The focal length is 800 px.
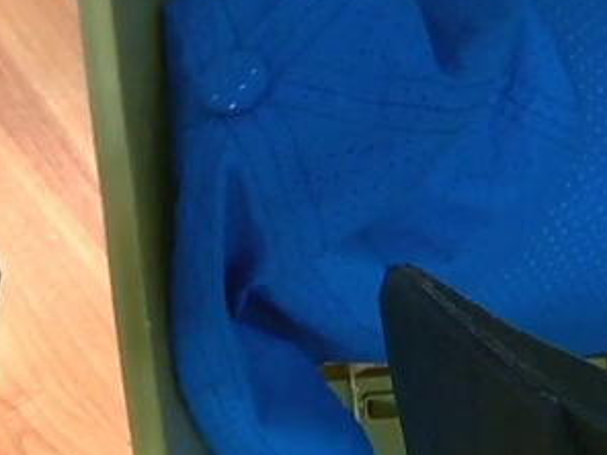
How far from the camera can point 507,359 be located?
0.103m

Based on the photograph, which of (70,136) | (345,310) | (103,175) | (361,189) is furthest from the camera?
(70,136)

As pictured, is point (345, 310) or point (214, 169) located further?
point (345, 310)

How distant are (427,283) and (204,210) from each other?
5.2cm

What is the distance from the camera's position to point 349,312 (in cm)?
23.1

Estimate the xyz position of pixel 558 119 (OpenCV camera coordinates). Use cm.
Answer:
(7.1, -3.1, 23.5)

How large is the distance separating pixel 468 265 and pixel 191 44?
0.117 metres

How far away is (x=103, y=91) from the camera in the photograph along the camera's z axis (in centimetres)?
15.4

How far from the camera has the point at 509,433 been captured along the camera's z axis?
0.097 m

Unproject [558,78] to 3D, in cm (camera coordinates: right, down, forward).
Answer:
(7.0, -4.1, 23.0)

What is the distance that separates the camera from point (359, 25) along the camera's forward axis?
0.574 ft

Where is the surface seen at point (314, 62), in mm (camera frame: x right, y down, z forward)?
(2, -35, 170)

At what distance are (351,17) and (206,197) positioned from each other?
0.168ft

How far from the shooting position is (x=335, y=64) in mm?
171

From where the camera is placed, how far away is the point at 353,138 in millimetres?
173

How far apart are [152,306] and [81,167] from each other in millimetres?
171

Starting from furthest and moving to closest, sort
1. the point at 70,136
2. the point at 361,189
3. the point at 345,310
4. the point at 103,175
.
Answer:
the point at 70,136
the point at 345,310
the point at 361,189
the point at 103,175

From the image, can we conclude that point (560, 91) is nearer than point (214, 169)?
No

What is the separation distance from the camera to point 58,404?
0.333 metres

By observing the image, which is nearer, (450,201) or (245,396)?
(245,396)

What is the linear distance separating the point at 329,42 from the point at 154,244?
5.7cm

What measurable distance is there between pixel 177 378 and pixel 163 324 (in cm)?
1.4

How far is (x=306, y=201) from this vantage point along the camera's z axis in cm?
17.3
